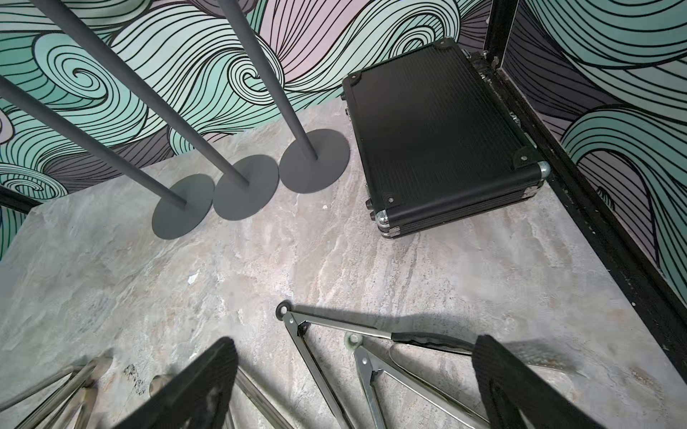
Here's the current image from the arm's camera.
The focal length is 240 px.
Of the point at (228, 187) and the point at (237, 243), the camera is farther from the point at (228, 187).
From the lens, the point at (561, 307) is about 26.6 centimeters away.
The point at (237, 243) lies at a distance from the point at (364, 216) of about 22.2 centimeters.
